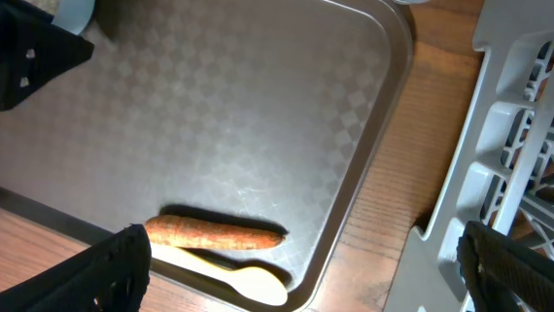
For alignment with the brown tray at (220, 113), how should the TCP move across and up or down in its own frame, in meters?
It's 0.071 meters left and 0.027 meters down in the gripper's frame.
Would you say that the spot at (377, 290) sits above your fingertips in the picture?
No.
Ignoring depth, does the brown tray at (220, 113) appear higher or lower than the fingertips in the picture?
In the picture, the brown tray at (220, 113) appears higher than the fingertips.
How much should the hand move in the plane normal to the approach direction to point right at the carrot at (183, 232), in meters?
The sideways and vertical offset from the gripper's axis to the carrot at (183, 232) is 0.103 meters left and 0.122 meters down.
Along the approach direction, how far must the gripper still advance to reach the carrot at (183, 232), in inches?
About 5.7 inches along the axis.
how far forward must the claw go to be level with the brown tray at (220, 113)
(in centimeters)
About 19.0 centimeters.
